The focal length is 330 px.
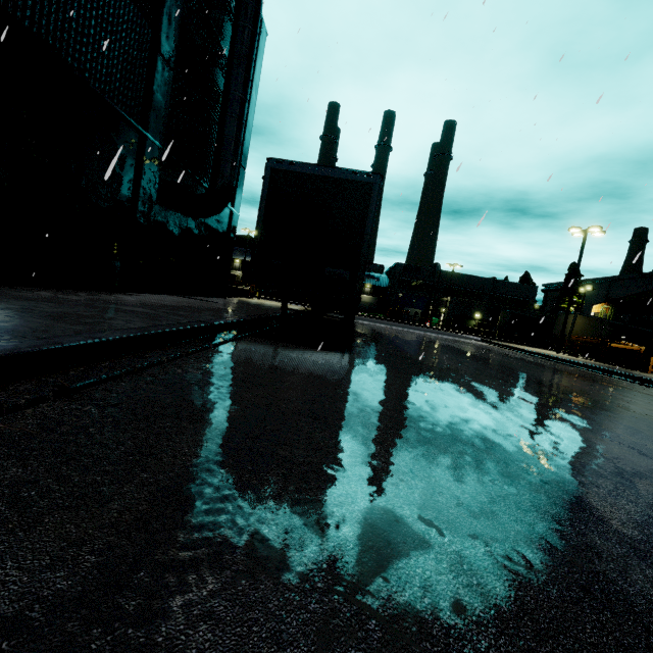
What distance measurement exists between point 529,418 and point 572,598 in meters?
3.46

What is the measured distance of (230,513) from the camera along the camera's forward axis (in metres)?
1.56

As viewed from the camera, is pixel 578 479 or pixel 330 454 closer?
pixel 330 454

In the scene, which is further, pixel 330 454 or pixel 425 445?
pixel 425 445

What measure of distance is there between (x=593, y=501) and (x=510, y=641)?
1.74 metres

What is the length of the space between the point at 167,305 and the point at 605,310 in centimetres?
5788

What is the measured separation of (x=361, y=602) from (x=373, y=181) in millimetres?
7349

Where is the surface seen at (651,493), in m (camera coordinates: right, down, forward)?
(2.67, 1.37, 2.68)

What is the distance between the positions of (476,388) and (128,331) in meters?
5.73

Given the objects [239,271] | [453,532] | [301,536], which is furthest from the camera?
[239,271]

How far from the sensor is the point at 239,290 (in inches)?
1029

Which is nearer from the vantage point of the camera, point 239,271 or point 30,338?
point 30,338

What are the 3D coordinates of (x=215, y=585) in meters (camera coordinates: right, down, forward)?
(-0.40, 0.94, 1.18)

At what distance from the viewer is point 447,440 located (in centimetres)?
307

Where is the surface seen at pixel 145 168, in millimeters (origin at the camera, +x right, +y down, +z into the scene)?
(-5694, -4956, 10266)

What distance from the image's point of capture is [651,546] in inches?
75.5

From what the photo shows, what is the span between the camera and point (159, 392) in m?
2.99

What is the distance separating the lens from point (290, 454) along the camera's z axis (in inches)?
88.7

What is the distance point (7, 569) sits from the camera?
3.62 feet

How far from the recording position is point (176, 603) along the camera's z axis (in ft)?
3.58

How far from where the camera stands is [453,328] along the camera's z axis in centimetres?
5050

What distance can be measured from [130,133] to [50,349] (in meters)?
9.66

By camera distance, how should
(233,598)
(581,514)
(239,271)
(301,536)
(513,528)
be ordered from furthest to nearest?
(239,271) > (581,514) > (513,528) > (301,536) > (233,598)
